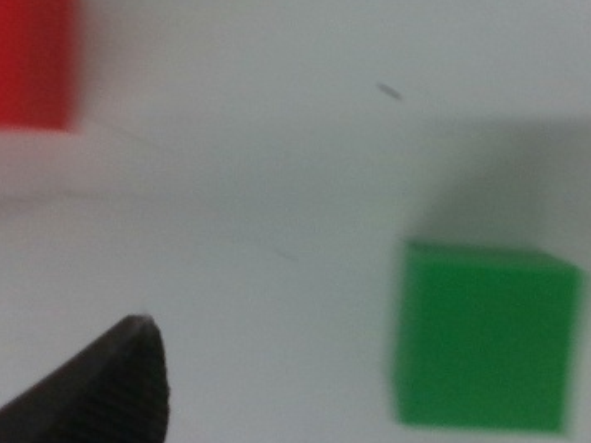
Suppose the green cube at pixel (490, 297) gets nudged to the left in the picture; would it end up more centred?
yes
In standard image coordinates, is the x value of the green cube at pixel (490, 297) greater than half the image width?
yes
